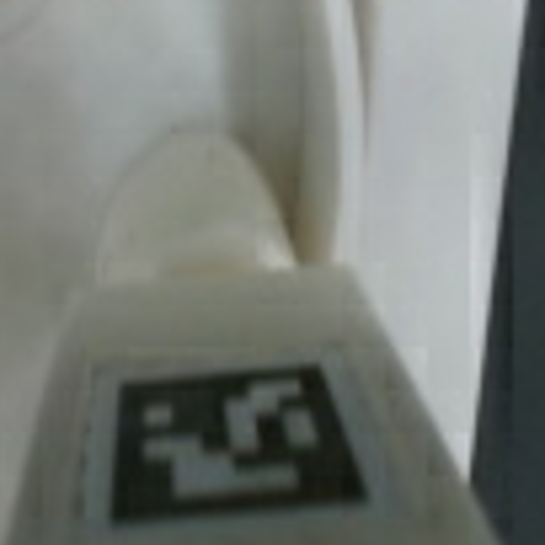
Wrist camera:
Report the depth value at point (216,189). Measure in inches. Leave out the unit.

4.7

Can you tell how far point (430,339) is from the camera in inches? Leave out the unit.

5.0

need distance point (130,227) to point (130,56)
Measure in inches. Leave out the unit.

0.7

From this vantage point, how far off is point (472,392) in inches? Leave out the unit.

5.1

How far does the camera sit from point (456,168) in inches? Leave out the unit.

4.8

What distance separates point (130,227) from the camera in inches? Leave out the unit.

4.7

